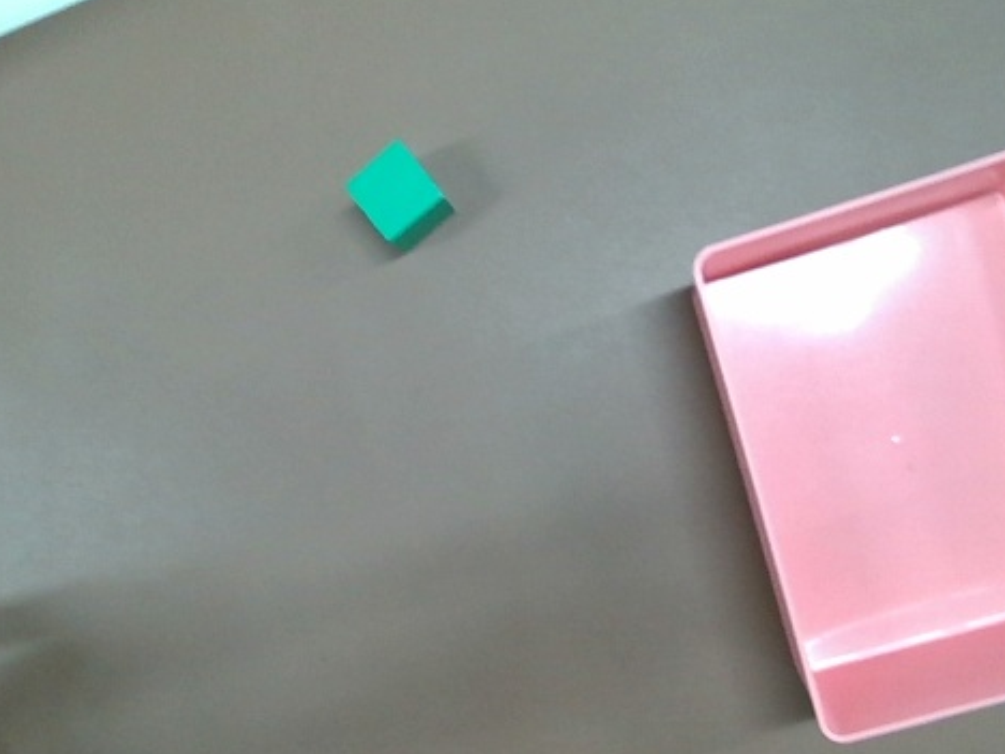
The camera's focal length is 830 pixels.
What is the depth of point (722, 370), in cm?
50.4
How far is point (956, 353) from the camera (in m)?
0.58
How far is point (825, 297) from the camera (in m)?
0.58
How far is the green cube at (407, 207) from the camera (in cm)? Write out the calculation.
Real size ≈ 6.0 cm
Edges: (370, 162), (429, 233)
Size in the image = √((429 − 370)² + (233 − 162)²) = 92 px
Depth = focal length × real size ÷ size in the image = 830 × 6.0 ÷ 92 = 54.1 cm
